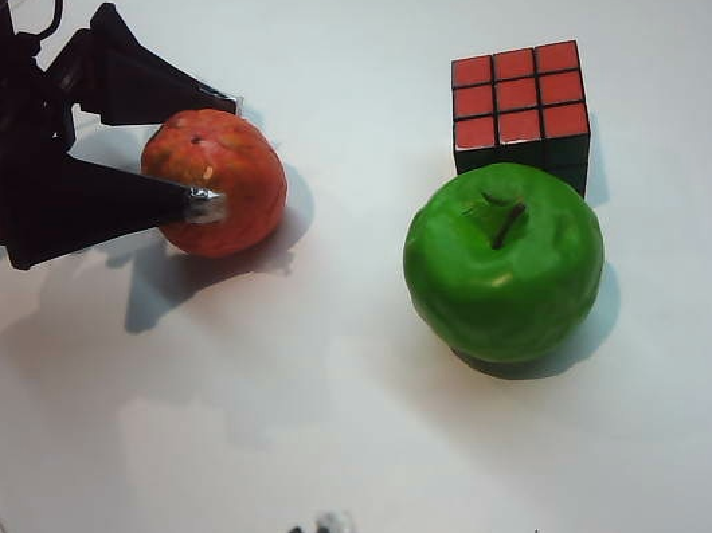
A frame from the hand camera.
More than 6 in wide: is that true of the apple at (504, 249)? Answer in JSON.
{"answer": false}
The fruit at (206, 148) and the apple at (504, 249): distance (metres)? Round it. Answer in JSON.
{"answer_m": 0.16}
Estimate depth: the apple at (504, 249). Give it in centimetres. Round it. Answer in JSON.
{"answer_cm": 23}
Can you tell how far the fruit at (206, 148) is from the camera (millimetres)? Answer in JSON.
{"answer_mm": 295}
